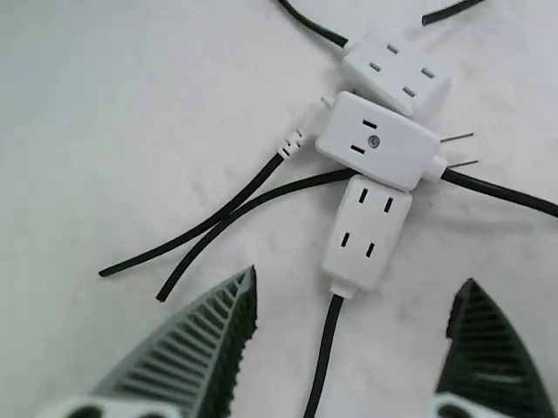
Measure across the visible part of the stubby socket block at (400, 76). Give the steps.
True size ≈ 5.0 cm
Opposite edges: (351, 49), (442, 100)
Size in the image = √((442 - 351)² + (100 - 49)²) = 104 px
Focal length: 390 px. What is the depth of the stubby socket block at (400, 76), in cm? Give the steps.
Distance = focal length · true size / size in the image = 390 · 5.0 / 104 = 18.8 cm
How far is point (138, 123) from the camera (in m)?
0.24
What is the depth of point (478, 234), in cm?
18.3
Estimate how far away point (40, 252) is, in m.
0.24
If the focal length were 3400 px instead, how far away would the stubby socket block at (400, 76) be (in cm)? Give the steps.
Distance = focal length · true size / size in the image = 3400 · 5.0 / 104 = 163.5 cm
